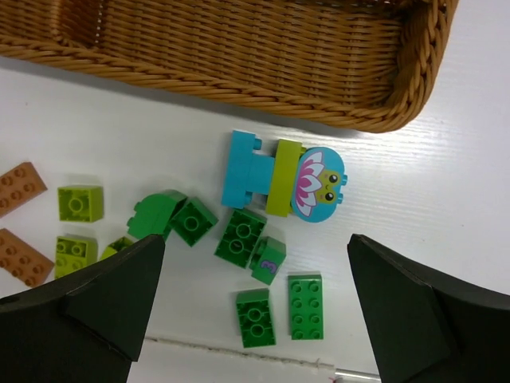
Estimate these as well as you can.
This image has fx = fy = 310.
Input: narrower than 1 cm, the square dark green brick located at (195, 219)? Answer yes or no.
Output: no
